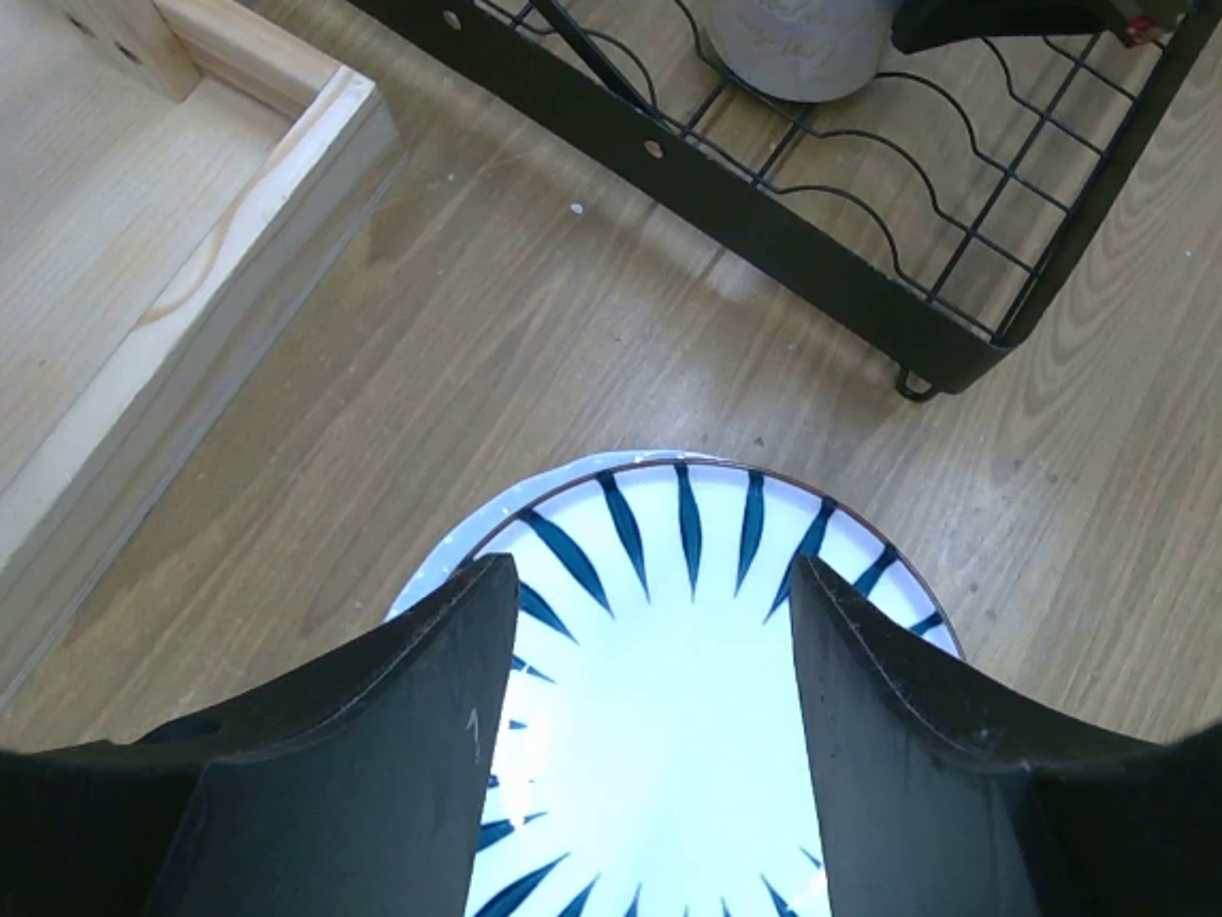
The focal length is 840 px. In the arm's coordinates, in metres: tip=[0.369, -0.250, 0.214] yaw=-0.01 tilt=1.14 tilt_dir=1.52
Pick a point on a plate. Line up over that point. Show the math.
Plate: at (651, 832)
Where the gripper would land: (640, 635)
Offset right in the image ≈ 0.005 m
Offset up in the image ≈ -0.066 m
Image right, in the arm's axes = (cos(yaw), sin(yaw)) = (cos(-0.01), sin(-0.01)) = (1.000, -0.010)
Image up, in the arm's axes = (-sin(yaw), cos(yaw)) = (0.010, 1.000)
Move = offset right * image right + offset up * image up = 0.005 * (1.000, -0.010) + (-0.066) * (0.010, 1.000) = (0.004, -0.066) m
Goal = tip + move = (0.369, -0.250) + (0.004, -0.066) = (0.373, -0.316) m
Length of the move = sqrt(0.004^2 + (-0.066)^2) = 0.066 m
Lined up already (within 0.02 m)? 0.066 >= 0.02, so no
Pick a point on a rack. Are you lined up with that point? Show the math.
Rack: at (926, 205)
Where the gripper would land: (640, 635)
Offset right in the image ≈ 0.131 m
Offset up in the image ≈ 0.198 m
Image right, in the arm's axes = (cos(yaw), sin(yaw)) = (cos(-0.01), sin(-0.01)) = (1.000, -0.010)
Image up, in the arm's axes = (-sin(yaw), cos(yaw)) = (0.010, 1.000)
Move = offset right * image right + offset up * image up = 0.131 * (1.000, -0.010) + 0.198 * (0.010, 1.000) = (0.133, 0.197) m
Goal = tip + move = (0.369, -0.250) + (0.133, 0.197) = (0.502, -0.053) m
Length of the move = sqrt(0.133^2 + 0.197^2) = 0.238 m
Lined up (within 0.02 m)? 0.238 >= 0.02, so no
